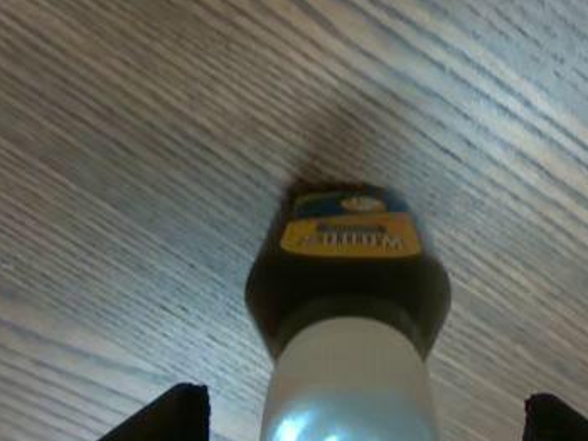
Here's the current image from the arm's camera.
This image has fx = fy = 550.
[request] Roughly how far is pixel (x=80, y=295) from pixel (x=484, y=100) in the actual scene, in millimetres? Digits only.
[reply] 158
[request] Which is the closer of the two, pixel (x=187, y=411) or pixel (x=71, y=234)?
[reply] pixel (x=187, y=411)
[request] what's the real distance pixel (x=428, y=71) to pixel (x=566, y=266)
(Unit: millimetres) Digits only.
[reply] 87
